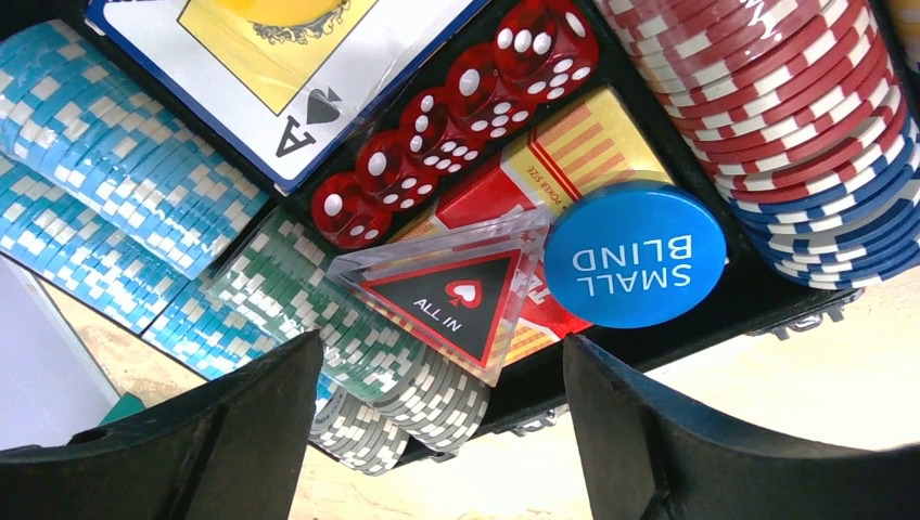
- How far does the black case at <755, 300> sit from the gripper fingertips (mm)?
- Roughly 93 mm.
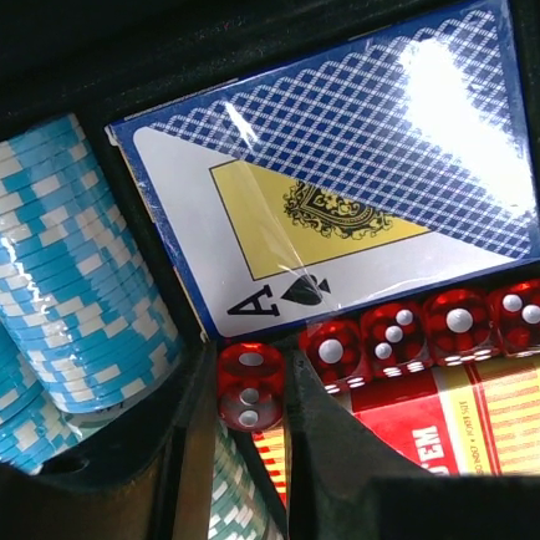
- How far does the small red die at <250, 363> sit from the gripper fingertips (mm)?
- Roughly 9 mm.
